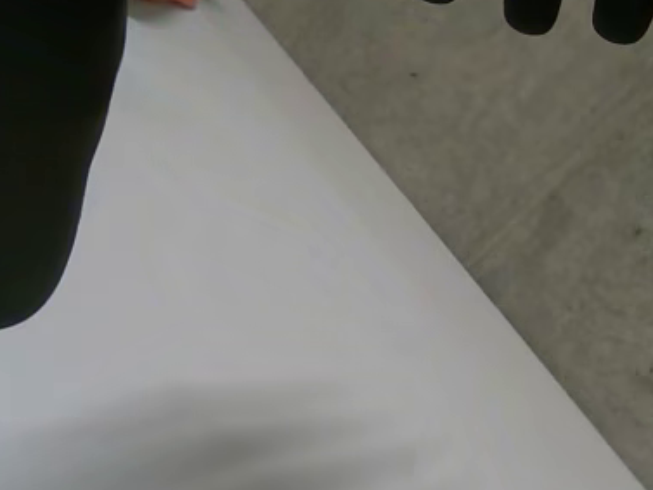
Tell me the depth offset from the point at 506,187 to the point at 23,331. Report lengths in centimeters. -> -45.4
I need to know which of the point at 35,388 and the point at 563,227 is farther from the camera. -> point at 563,227
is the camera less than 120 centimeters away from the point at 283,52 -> yes
